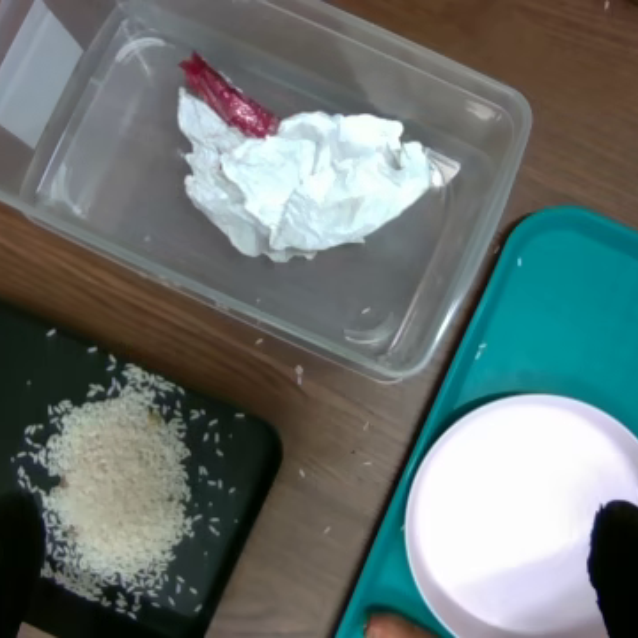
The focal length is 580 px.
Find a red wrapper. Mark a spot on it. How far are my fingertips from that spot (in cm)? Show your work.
Where the fingertips would meet: pixel (313, 524), depth ≈ 9.5 cm
Red wrapper: pixel (240, 112), depth ≈ 39.1 cm
Forward = object depth - fingertip depth = 39.1 - 9.5 = 29.6 cm
Right of the fingertips ≈ -5.3 cm
Down from the fingertips ≈ -17.5 cm
Straight-line distance = √(forward² + right² + down²) = √(29.6² + (-5.3)² + (-17.5)²) = 34.8 cm
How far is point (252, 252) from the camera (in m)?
0.405
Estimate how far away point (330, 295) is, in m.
0.427
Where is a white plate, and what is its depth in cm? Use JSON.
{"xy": [536, 459], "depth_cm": 41.6}
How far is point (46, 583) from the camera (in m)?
0.413
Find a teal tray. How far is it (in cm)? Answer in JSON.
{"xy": [619, 325], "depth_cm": 42.6}
